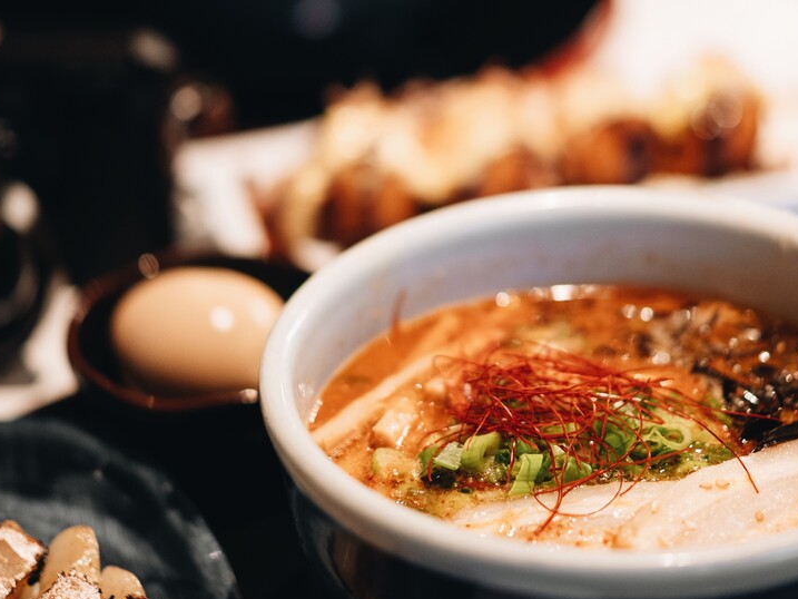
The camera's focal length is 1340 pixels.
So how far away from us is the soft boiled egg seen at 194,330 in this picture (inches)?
17.1 inches
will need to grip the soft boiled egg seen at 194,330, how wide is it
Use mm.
41 millimeters
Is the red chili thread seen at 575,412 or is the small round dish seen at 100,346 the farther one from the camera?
the small round dish
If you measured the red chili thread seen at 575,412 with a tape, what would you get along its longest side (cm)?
7.7 centimeters
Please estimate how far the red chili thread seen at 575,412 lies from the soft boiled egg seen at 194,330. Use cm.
15.0 centimeters
